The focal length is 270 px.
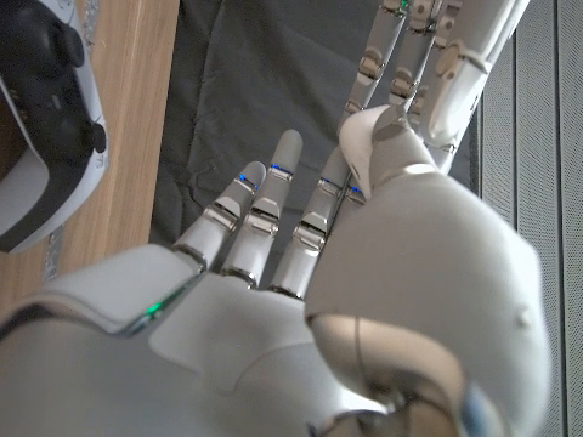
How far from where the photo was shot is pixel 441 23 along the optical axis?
0.17 metres

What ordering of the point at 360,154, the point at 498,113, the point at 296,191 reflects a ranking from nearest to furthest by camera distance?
the point at 360,154 < the point at 296,191 < the point at 498,113

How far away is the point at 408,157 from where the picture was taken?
8.0 cm

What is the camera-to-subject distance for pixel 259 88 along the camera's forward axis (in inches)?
23.80

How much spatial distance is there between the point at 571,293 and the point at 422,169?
151.6 centimetres

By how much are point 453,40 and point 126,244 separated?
0.42 meters

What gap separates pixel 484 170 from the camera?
145.2cm

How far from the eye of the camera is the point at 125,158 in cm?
36.6

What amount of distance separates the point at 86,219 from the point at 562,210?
5.374 feet

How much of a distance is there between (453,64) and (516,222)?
5.148ft

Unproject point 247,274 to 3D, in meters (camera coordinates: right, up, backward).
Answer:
(-0.016, -0.020, -0.102)

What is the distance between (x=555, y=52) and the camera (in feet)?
4.13

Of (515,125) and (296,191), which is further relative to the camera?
(515,125)

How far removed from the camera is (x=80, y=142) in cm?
17.7

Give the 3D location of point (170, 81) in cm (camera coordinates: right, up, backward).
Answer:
(-23.1, 24.3, -54.1)

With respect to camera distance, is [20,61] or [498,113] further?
[498,113]

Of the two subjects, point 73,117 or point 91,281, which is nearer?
point 91,281

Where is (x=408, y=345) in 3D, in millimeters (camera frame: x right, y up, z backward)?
(20, -20, -45)

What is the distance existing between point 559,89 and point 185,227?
1.71 metres

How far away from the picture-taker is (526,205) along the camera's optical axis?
1.26 metres

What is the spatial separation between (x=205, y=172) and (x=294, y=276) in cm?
47.9

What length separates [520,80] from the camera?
4.571ft

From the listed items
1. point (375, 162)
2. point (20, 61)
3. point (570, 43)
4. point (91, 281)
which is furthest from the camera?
point (570, 43)
